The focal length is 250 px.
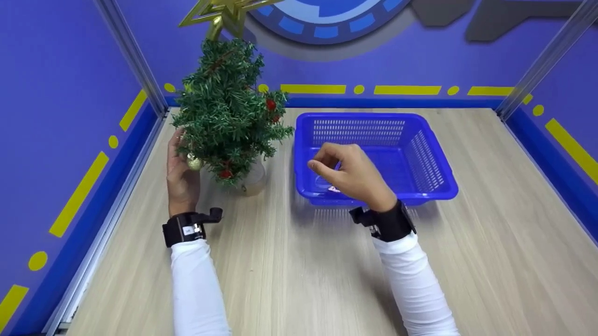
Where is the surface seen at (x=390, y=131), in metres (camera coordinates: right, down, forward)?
(0.269, -0.091, 0.701)

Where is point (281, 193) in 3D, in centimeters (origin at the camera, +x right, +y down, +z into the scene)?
(-3.7, 7.7, 64.2)

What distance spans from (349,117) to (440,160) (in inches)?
9.62

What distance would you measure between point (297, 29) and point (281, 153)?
13.69 inches

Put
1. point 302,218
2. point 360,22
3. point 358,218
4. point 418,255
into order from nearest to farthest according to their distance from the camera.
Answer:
point 418,255 → point 358,218 → point 302,218 → point 360,22

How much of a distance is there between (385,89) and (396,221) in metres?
0.578

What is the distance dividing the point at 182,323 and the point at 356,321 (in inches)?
12.13

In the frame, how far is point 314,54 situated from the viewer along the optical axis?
754mm

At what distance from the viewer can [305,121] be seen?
2.132 feet

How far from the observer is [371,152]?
0.731m

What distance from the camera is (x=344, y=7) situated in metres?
0.649

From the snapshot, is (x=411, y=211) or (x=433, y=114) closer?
(x=411, y=211)

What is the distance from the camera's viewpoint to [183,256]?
0.453 metres

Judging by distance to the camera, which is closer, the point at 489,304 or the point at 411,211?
the point at 489,304

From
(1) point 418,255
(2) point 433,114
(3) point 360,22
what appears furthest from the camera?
(2) point 433,114

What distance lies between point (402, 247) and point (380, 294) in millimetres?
163

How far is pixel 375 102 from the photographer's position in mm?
862

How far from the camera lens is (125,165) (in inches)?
28.33

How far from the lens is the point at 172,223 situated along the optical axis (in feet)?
1.593

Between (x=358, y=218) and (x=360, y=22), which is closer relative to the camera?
(x=358, y=218)

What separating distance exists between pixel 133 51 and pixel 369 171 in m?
0.741

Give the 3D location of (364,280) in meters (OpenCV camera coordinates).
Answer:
(0.142, 0.244, 0.515)

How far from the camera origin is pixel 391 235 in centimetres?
39.4
